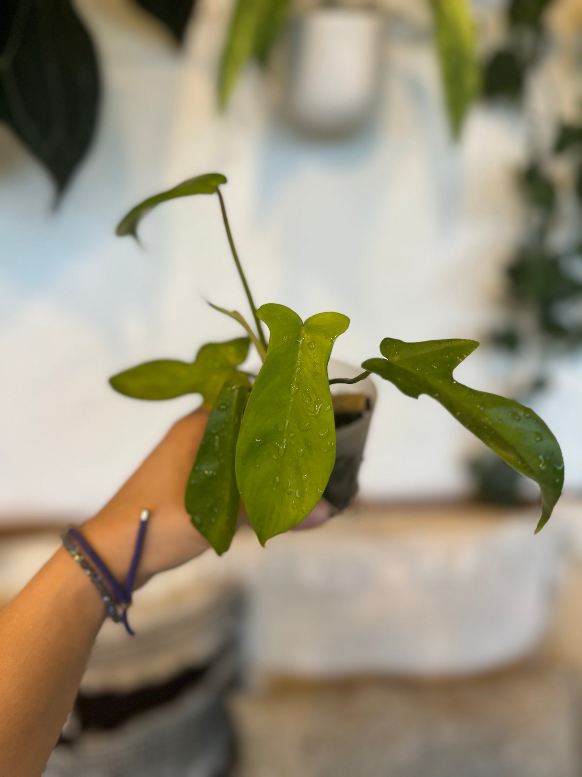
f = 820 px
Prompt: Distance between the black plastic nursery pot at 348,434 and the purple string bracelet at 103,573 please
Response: 6.5 in

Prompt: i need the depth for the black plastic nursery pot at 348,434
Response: 18.4 in

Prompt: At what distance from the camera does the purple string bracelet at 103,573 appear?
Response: 18.9 in

